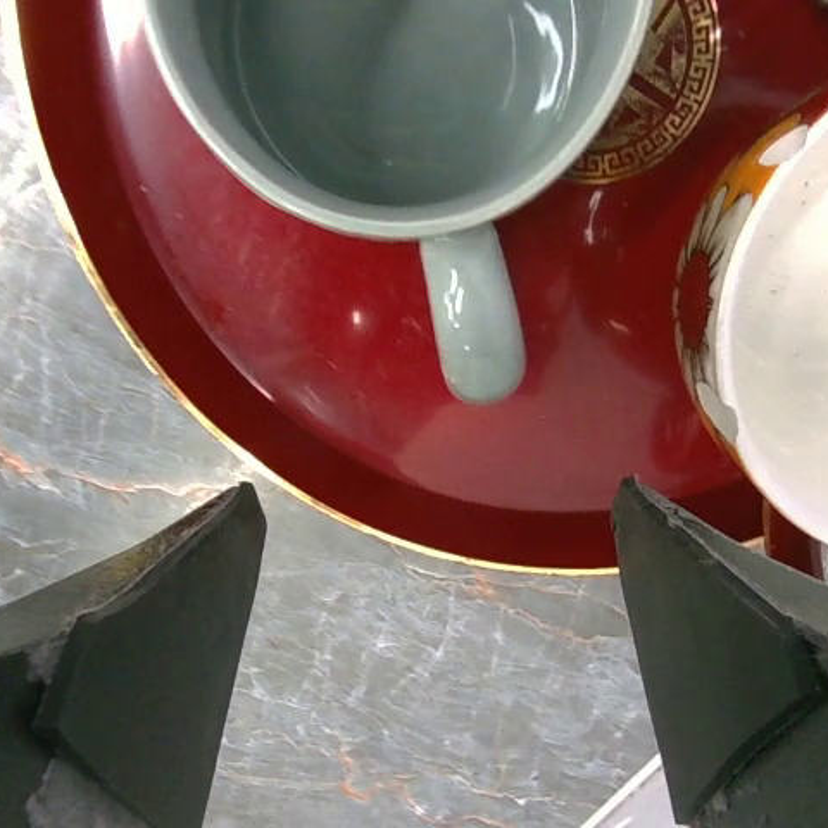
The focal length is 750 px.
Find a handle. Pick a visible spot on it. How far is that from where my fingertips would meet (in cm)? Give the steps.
Where the fingertips would meet: pixel (436, 500), depth ≈ 15.0 cm
Handle: pixel (466, 275), depth ≈ 14.9 cm
Forward = object depth - fingertip depth = 14.9 - 15.0 = -0.1 cm
Right of the fingertips ≈ 0.6 cm
Down from the fingertips ≈ -4.5 cm
Straight-line distance = sqrt(forward^2 + right^2 + down^2) = sqrt((-0.1)^2 + 0.6^2 + (-4.5)^2) = 4.5 cm
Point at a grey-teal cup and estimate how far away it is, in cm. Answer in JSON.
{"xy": [395, 112], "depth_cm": 21.1}
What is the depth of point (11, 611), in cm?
8.4
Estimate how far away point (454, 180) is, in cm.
21.2
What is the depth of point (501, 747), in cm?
28.4
